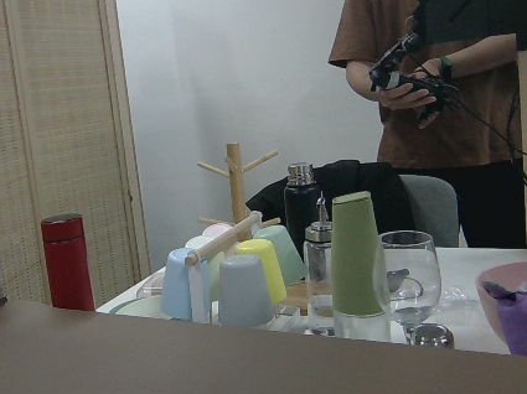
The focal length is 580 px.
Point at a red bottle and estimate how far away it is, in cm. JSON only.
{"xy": [61, 231], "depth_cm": 84.1}
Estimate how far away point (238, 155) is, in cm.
103.5
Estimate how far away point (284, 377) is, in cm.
56.8
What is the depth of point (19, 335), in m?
0.746
